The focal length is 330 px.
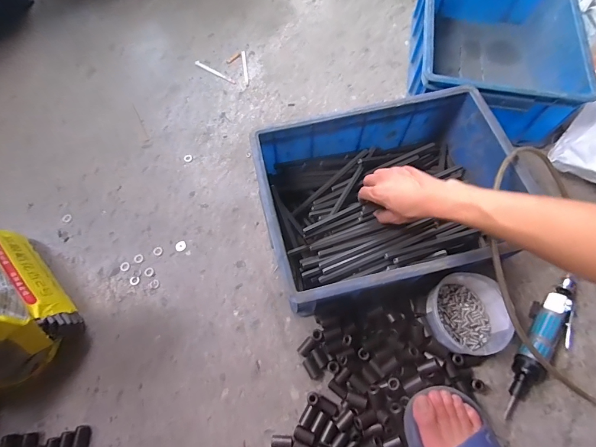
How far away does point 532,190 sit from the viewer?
50.0 centimetres

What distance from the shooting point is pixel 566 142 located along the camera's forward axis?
0.650 m

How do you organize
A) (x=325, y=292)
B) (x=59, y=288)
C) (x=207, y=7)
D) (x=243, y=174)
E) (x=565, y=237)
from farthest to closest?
(x=207, y=7)
(x=243, y=174)
(x=59, y=288)
(x=325, y=292)
(x=565, y=237)

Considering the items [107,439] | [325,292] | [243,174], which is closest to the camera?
[325,292]

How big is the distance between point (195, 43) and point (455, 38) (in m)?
0.653

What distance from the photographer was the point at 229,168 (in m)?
0.691

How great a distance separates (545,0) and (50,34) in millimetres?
1226

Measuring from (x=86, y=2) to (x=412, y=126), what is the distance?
3.250 ft

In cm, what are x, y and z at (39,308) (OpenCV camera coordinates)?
(-39.0, 12.8, 50.3)

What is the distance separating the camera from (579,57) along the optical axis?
0.618 m

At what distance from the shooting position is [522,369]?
19.88 inches

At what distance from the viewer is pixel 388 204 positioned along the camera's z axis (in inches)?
19.46

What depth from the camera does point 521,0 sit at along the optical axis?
0.789 meters

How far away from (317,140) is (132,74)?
51.8 cm

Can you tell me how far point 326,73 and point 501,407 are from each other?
744mm

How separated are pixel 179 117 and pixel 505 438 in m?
0.839

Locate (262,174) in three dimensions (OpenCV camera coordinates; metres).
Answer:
(-0.055, -0.077, 0.515)

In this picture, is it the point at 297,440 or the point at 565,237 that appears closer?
the point at 565,237

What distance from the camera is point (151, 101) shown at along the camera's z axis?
0.762m

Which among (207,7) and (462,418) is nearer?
(462,418)

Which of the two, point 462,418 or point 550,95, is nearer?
point 462,418

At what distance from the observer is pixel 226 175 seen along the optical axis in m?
0.684

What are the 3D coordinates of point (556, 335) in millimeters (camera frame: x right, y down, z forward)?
(403, 175, 519)
